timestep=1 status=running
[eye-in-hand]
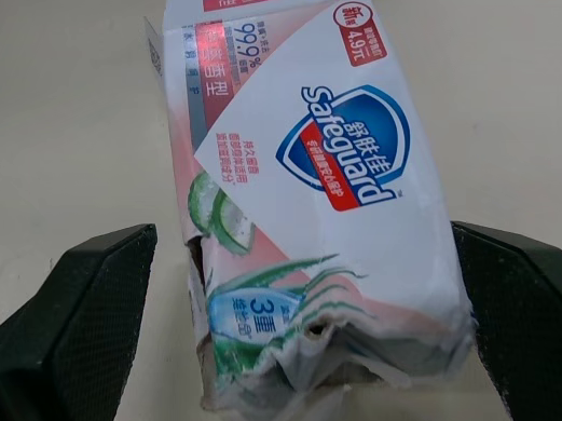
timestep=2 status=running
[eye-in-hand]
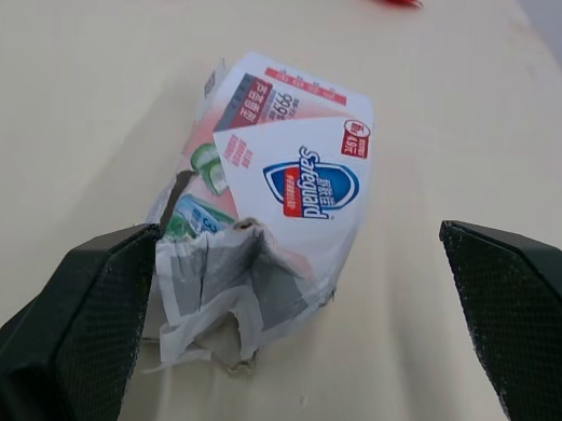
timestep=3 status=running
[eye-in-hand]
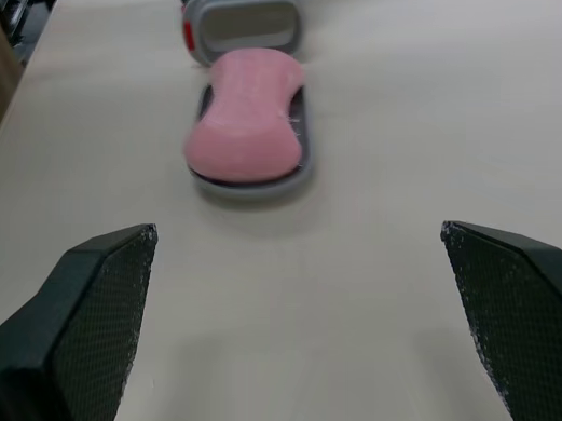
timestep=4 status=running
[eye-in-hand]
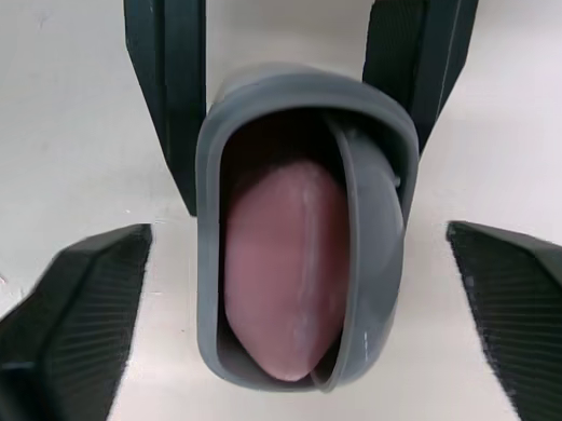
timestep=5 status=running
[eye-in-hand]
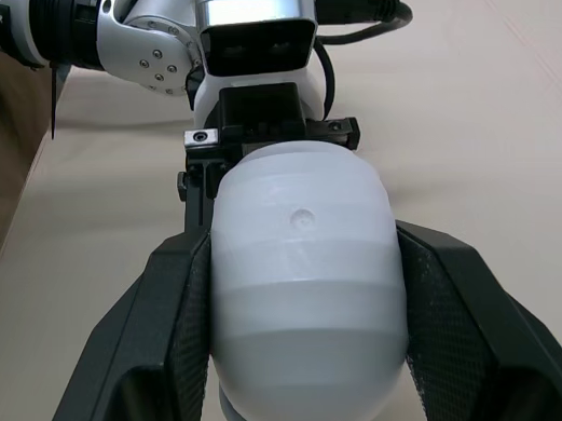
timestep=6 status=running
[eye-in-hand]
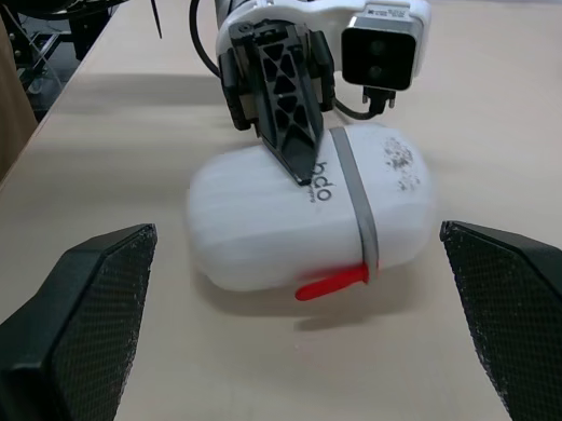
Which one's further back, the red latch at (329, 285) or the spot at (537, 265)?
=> the red latch at (329, 285)
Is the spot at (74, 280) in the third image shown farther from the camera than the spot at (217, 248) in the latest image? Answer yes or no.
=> no
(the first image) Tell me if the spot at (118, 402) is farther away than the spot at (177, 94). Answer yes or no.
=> no
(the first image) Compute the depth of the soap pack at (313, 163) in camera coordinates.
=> about 87 mm
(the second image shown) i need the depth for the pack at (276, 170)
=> about 131 mm
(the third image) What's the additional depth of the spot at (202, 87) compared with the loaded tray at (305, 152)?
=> about 53 mm
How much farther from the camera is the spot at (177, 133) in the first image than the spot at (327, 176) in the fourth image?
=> 24 mm
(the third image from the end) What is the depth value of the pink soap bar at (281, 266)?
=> about 68 mm
